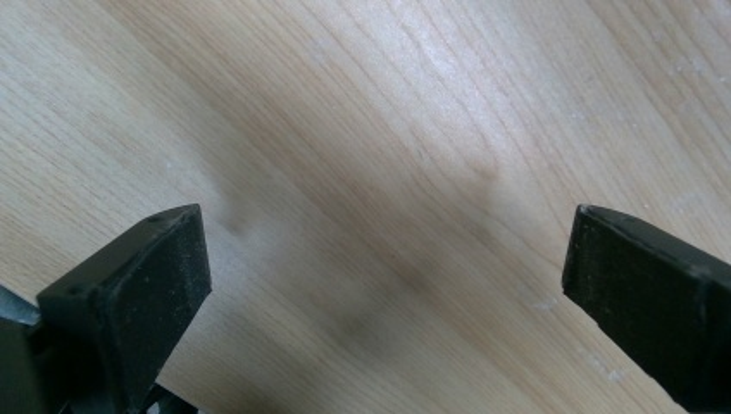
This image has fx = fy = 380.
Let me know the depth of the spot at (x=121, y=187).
About 10.4 cm
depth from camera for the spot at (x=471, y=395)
About 13.6 cm
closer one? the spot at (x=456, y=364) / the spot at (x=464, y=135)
The spot at (x=464, y=135)
